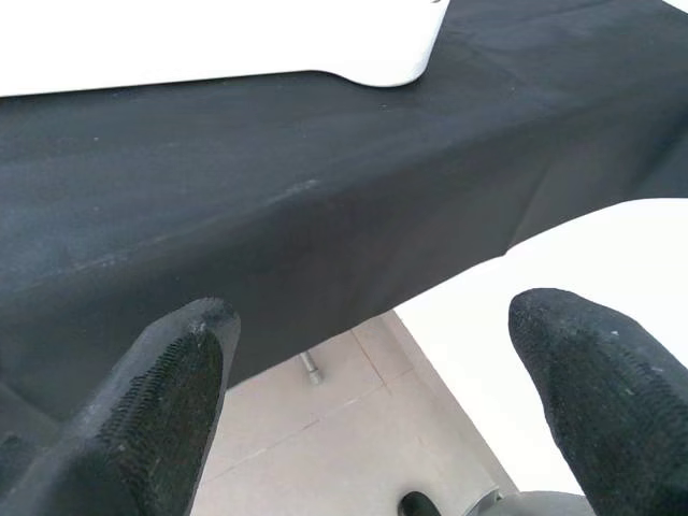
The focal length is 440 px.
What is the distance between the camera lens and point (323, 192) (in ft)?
0.642

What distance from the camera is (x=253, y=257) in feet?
0.631

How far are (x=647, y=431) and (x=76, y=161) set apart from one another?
0.681 ft

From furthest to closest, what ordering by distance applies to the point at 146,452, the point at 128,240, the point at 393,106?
the point at 393,106 > the point at 128,240 > the point at 146,452

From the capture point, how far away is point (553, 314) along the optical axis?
87mm

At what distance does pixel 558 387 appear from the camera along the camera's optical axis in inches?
3.23

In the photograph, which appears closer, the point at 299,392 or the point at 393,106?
the point at 393,106

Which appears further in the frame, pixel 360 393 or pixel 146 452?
pixel 360 393

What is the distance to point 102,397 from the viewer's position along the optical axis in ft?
0.209

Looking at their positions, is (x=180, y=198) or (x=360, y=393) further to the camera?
(x=360, y=393)

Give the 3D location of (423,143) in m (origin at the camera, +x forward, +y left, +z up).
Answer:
(0.215, -0.035, 0.056)

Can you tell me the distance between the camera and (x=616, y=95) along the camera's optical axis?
0.888 ft

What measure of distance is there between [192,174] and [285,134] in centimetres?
4.8

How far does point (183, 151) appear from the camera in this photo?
0.194 metres

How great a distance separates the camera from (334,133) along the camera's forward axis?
0.212 metres

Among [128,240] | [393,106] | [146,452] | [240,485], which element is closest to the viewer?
[146,452]

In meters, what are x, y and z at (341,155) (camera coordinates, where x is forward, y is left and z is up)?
(0.204, 0.004, 0.048)

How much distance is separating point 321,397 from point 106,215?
768 mm

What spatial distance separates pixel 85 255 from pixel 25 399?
0.069 metres

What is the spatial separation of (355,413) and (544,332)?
833 mm

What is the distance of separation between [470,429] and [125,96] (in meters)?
0.797

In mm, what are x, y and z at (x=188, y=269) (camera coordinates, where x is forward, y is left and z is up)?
(177, 65, -4)

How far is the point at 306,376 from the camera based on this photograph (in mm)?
899
